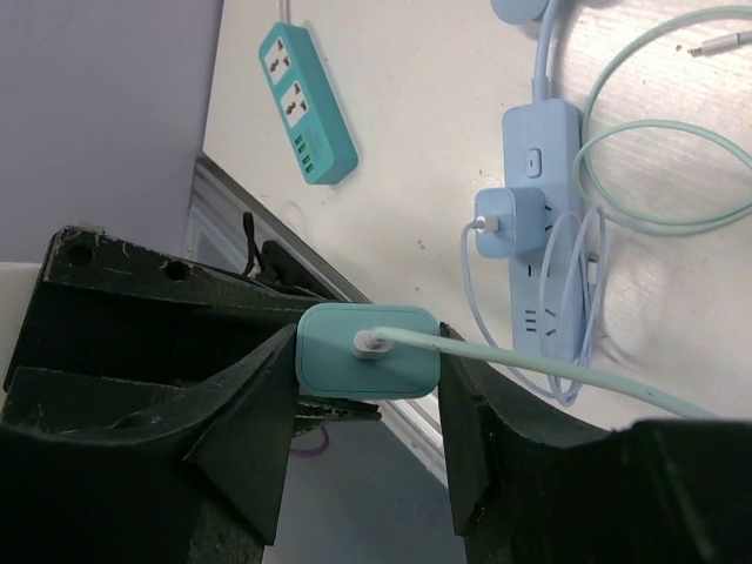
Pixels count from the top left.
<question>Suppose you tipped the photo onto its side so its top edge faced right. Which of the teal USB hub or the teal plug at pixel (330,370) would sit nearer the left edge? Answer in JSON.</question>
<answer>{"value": "the teal plug"}</answer>
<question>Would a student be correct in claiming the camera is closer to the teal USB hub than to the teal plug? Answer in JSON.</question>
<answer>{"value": "no"}</answer>
